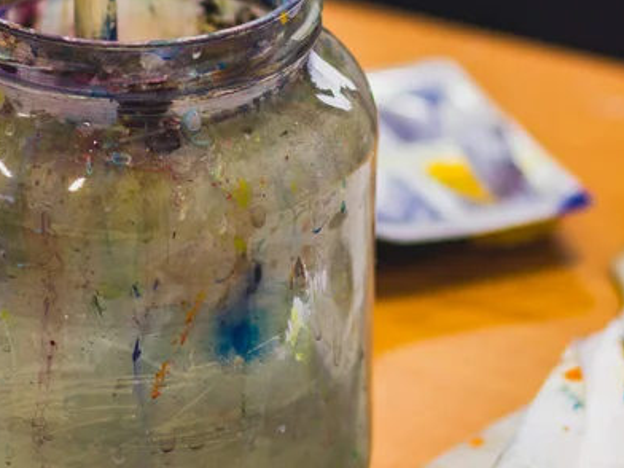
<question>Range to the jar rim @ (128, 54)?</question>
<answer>0.385 m.</answer>
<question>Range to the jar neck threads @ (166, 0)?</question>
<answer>0.448 m.</answer>
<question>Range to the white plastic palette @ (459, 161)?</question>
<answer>0.546 m.</answer>
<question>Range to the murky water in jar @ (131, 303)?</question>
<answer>0.391 m.</answer>
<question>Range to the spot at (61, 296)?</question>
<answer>0.391 m.</answer>
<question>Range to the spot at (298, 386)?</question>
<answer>0.406 m.</answer>
